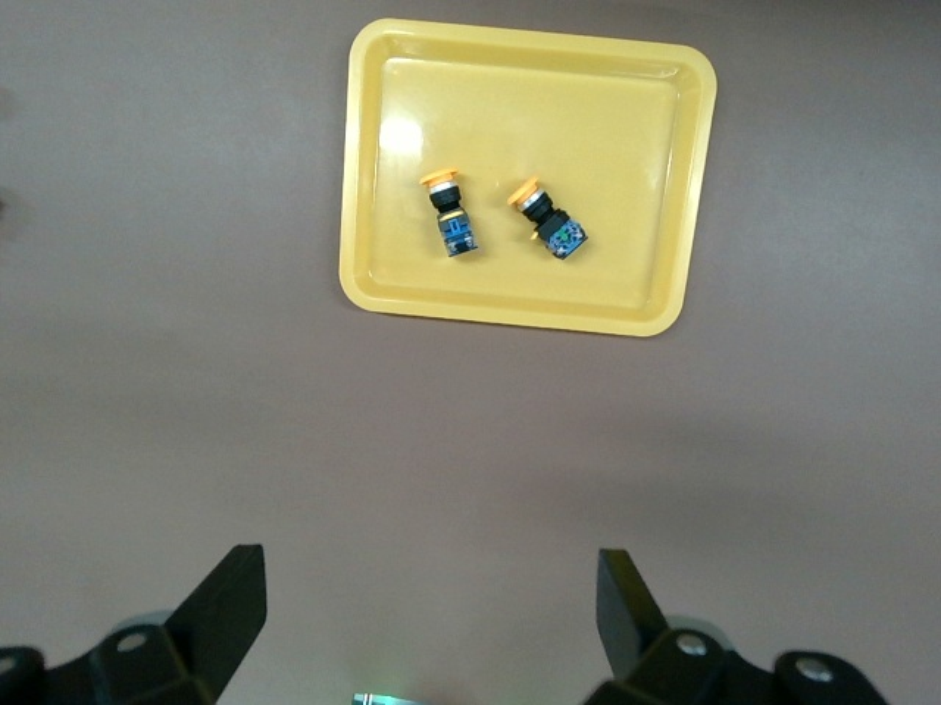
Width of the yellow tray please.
about 336 millimeters

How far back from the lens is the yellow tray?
about 544 millimeters

